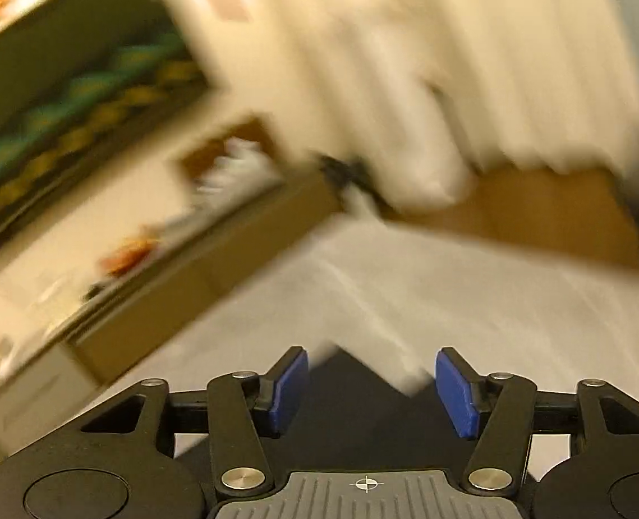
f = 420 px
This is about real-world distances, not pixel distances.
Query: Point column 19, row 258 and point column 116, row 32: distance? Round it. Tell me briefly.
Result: About 0.9 m, straight-line.
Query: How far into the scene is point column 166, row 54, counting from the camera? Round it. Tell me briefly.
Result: Somewhere near 1.4 m.
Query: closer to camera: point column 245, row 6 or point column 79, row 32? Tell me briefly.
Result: Point column 79, row 32, I think.
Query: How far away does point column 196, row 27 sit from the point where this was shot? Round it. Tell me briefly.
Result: That's 1.4 m.
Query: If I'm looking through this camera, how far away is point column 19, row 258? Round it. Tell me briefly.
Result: Roughly 1.3 m from the viewpoint.
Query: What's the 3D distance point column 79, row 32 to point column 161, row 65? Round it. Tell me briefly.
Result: Roughly 0.4 m.
